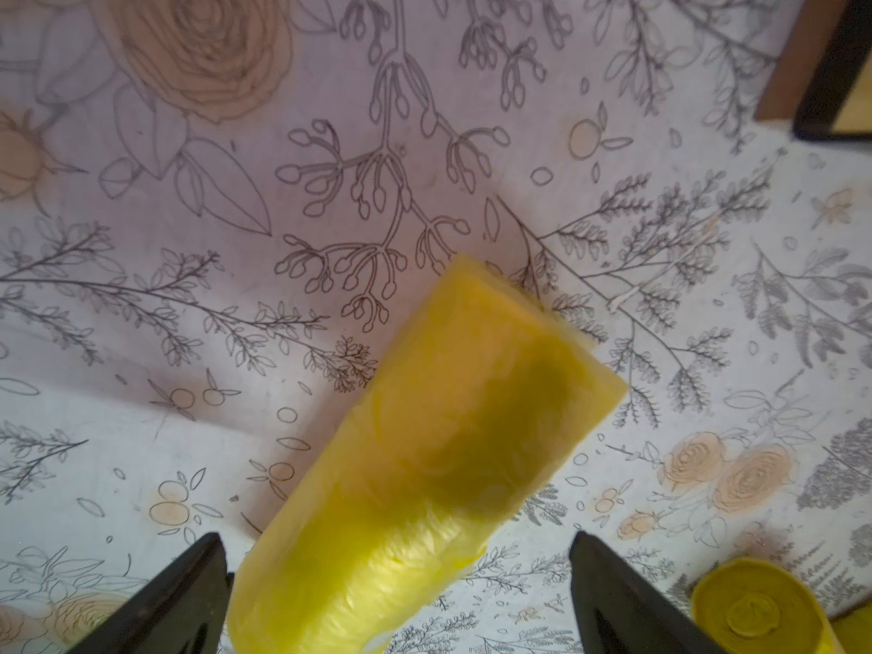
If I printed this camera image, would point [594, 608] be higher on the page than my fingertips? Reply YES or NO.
NO
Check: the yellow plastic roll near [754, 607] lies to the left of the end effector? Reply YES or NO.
NO
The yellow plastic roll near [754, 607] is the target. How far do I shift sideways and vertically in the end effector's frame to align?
6.6 inches right; 3.9 inches down
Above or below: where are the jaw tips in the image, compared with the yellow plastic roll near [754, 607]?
above
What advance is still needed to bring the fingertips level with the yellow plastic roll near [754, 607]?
1.6 inches
